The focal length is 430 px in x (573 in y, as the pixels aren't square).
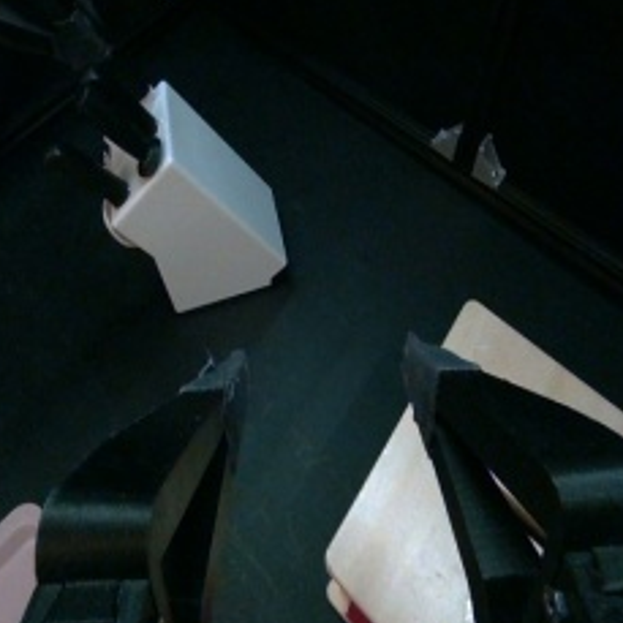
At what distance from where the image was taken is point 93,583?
6.9 centimetres

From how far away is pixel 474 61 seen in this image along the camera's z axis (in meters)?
0.38

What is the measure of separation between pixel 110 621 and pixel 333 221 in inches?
14.98

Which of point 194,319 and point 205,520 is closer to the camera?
point 205,520

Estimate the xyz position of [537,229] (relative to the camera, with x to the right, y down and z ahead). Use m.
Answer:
(0.213, -0.058, 0.402)

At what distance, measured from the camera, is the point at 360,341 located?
37.1cm

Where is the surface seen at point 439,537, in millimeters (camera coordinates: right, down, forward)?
(62, 83, 208)

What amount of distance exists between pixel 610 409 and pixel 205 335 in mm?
297

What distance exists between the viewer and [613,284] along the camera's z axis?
375 mm

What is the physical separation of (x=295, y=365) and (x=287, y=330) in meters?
0.03

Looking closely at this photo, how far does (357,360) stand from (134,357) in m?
0.20

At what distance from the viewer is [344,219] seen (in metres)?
0.43

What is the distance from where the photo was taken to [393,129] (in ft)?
1.51

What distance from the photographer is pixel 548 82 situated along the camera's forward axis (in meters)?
0.34

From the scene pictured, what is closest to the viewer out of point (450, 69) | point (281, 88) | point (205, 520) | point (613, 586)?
point (613, 586)

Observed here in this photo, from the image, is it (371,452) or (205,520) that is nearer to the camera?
(205,520)

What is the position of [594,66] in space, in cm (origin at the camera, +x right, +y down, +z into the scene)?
(21.1, -13.7, 31.8)

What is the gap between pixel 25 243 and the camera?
439mm

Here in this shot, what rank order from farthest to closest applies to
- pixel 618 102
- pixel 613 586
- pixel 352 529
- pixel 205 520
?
pixel 618 102 → pixel 352 529 → pixel 205 520 → pixel 613 586

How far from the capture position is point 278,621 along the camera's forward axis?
11.20 inches

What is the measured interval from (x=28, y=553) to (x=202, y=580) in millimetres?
284

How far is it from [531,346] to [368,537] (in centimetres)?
12.5

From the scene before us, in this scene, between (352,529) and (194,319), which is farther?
(194,319)
